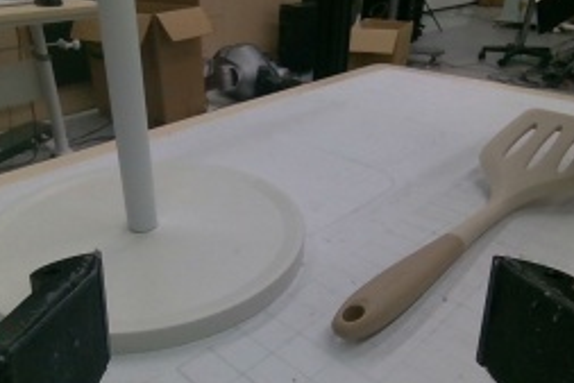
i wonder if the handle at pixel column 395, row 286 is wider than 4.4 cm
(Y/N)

N

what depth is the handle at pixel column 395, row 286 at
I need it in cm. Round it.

26 cm

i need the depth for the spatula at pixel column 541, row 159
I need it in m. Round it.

0.37 m

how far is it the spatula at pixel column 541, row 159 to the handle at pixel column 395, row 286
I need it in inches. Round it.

8 in

